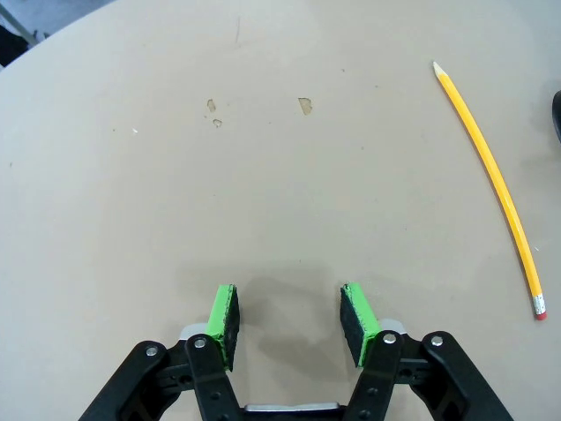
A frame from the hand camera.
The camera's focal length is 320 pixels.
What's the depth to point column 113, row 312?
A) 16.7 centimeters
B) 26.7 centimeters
A) 16.7 centimeters
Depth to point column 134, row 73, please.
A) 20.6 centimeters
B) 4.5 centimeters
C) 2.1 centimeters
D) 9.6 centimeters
A) 20.6 centimeters
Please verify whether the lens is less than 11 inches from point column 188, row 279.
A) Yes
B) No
A) Yes
